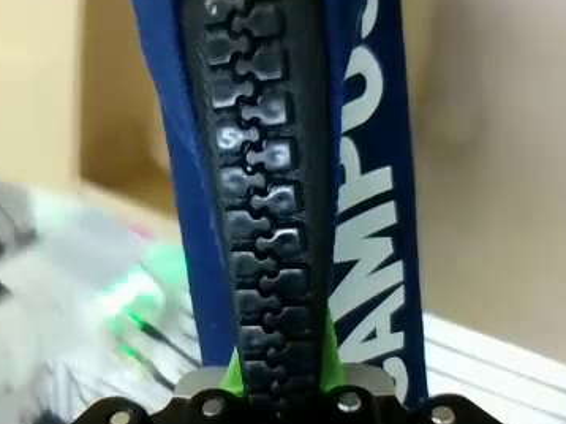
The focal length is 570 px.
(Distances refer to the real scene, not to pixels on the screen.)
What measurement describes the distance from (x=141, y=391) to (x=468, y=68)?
0.588 metres

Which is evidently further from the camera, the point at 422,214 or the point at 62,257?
the point at 62,257

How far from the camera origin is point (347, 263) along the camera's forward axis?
164 millimetres

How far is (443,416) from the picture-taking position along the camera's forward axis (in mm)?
100

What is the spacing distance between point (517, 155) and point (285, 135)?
264 millimetres

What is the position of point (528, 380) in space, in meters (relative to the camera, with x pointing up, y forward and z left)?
(-0.160, 0.498, -0.234)

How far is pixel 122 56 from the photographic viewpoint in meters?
0.347

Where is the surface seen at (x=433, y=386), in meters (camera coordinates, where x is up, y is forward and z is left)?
(-0.174, 0.545, -0.151)

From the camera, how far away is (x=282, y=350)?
0.102 metres

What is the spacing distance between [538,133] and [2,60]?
0.337 m

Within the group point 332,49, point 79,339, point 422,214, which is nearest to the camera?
point 332,49

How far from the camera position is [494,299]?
347 mm

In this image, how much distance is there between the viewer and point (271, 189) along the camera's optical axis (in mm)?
92

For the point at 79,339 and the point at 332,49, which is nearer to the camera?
the point at 332,49

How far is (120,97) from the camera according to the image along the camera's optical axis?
359mm

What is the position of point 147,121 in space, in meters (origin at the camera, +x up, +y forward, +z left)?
(0.063, 0.389, 0.094)

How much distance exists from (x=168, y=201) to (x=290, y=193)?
0.265m

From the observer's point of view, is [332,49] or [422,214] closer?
[332,49]

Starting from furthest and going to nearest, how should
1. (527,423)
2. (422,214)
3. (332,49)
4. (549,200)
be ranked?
(527,423) > (422,214) > (549,200) > (332,49)

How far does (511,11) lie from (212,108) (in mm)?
262

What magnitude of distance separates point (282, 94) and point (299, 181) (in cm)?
1.4

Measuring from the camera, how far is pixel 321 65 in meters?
0.089

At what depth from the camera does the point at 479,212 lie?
13.17 inches
